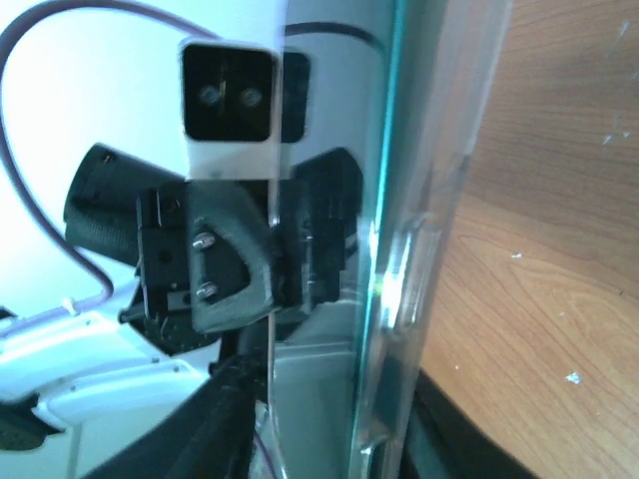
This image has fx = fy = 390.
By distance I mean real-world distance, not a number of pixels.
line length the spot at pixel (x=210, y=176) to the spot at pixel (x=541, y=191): 200 mm
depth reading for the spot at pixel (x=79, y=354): 340 mm
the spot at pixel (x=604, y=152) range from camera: 207 mm
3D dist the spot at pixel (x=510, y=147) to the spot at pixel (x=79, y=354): 392 mm
